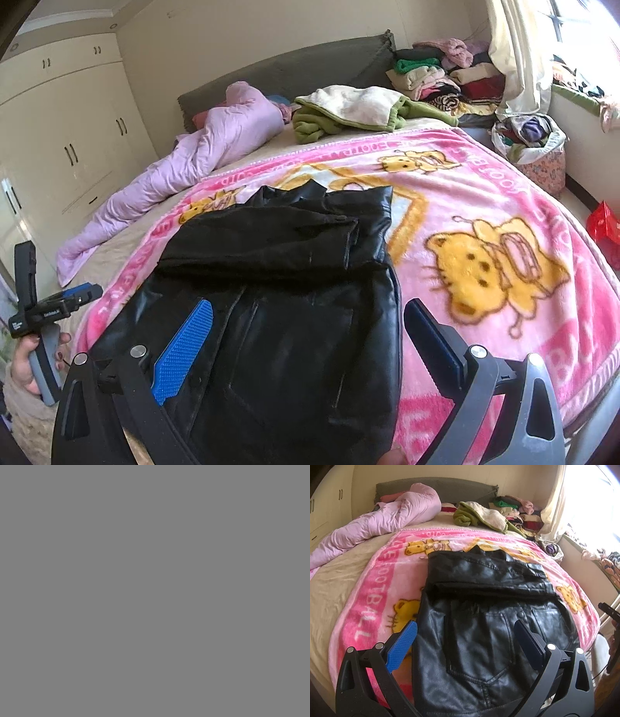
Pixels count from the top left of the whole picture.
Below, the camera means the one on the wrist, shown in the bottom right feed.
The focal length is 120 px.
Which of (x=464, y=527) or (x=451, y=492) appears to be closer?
(x=464, y=527)

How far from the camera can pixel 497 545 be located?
2.015ft

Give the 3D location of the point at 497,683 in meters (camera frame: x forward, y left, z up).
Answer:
(0.150, -0.056, -0.161)

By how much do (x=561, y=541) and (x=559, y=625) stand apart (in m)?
2.059

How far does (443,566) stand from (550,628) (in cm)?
33.5

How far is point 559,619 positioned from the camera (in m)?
0.273

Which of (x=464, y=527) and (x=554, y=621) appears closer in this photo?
(x=554, y=621)

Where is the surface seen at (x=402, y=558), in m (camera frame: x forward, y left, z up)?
(0.394, 0.233, 0.111)

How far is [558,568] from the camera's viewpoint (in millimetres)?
584

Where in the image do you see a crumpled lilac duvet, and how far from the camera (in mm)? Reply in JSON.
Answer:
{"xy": [383, 519], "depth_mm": 545}

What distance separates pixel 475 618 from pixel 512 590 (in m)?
0.132

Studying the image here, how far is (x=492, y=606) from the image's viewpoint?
0.916 feet

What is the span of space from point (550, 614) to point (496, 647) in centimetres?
21.7

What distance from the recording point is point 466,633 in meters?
0.213

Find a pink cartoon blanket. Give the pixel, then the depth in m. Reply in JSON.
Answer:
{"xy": [374, 589], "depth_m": 0.264}

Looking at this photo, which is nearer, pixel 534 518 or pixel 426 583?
pixel 426 583

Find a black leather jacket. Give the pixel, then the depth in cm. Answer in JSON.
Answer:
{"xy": [484, 620], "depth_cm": 23.8}

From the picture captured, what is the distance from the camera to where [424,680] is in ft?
0.399

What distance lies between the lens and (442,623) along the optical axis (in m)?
0.227

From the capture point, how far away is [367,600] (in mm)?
234
